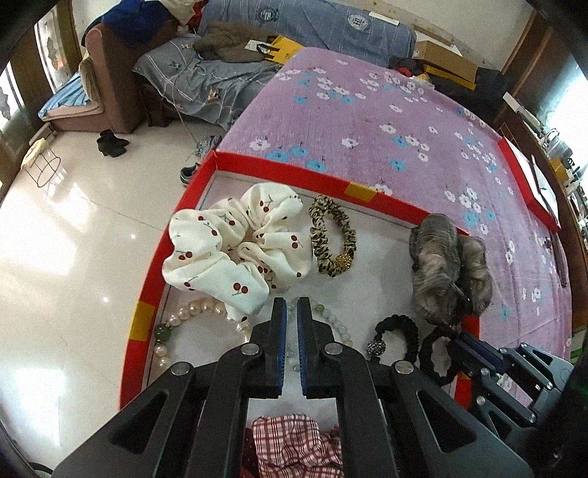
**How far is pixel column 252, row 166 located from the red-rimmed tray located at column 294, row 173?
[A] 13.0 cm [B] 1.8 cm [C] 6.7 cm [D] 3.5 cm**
[D]

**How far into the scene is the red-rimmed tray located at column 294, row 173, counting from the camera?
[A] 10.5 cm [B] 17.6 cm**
[B]

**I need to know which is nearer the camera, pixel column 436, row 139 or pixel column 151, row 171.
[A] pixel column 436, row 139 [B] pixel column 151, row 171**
[A]

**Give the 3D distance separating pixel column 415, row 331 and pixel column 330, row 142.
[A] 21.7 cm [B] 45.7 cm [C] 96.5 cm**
[A]

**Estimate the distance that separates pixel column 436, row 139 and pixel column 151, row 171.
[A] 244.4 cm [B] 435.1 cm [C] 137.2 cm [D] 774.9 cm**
[C]

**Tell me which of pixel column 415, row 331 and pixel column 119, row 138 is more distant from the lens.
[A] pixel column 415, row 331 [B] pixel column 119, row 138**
[B]

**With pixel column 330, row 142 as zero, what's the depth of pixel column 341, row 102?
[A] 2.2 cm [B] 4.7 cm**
[B]

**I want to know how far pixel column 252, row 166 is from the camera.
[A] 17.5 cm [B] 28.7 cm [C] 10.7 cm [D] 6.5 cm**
[A]

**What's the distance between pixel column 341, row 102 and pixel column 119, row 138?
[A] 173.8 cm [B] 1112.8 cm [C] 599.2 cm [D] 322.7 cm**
[A]

